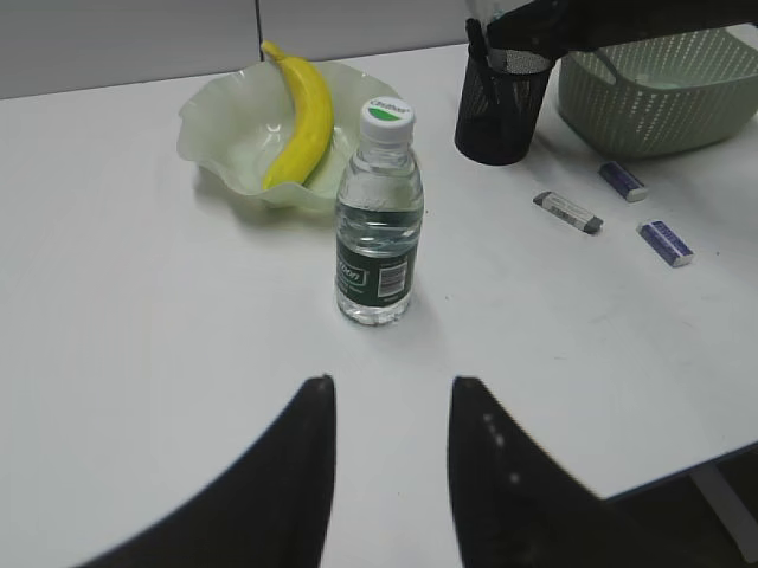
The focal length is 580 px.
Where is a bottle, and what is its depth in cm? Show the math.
Pixel: (379, 219)
Endpoints: (336, 211), (423, 211)
Apparent size = 423 - 336 = 87 px
True size: about 5.6 cm
Depth = focal length * true size / apparent size = 580 * 5.6 / 87 = 37.3 cm
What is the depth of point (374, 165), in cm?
34.4
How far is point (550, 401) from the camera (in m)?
0.402
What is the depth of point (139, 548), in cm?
6.4
